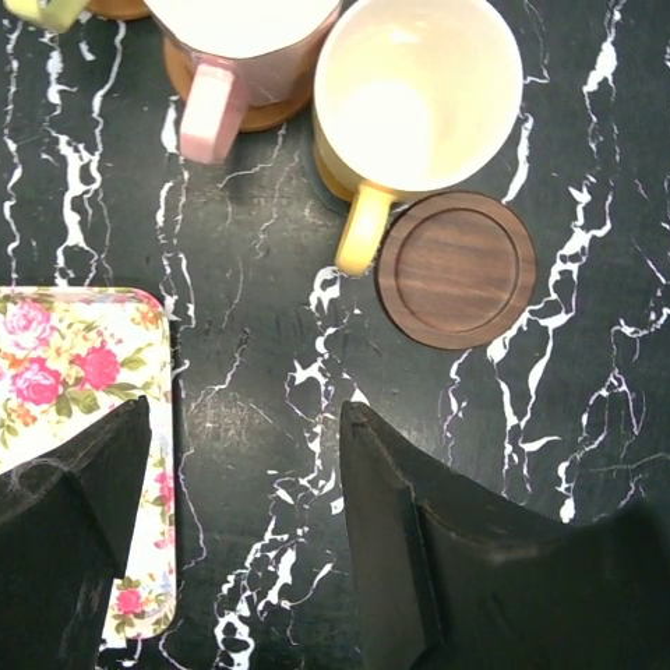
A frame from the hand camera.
In a left-right flipped copy of this image, is the gripper to the left or right of the yellow cup @ [416, 103]? right
Which way would you flick the yellow cup @ [416, 103], left or right from the camera's view, to shrink its gap to the pink cup @ [247, 42]? left
